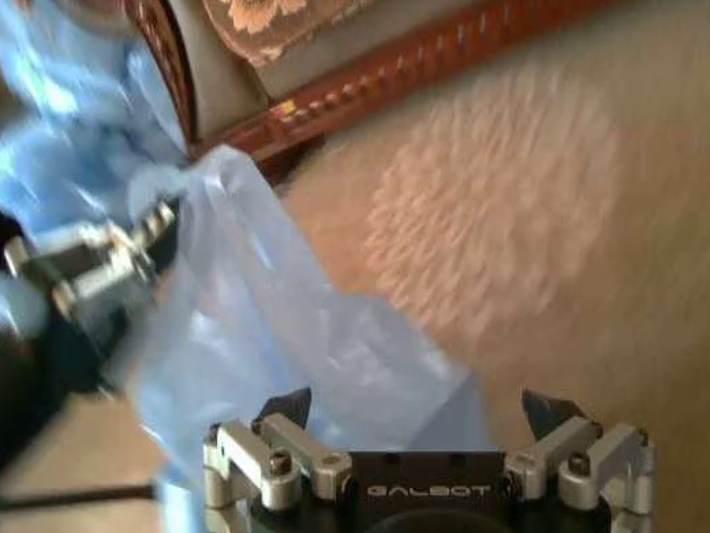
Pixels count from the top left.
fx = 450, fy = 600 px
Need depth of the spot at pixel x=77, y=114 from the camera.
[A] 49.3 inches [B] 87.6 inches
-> A
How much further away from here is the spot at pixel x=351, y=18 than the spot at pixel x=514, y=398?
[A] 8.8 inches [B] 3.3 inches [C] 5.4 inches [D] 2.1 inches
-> A
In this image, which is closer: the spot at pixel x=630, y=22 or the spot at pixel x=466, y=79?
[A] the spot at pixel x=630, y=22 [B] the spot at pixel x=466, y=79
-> A
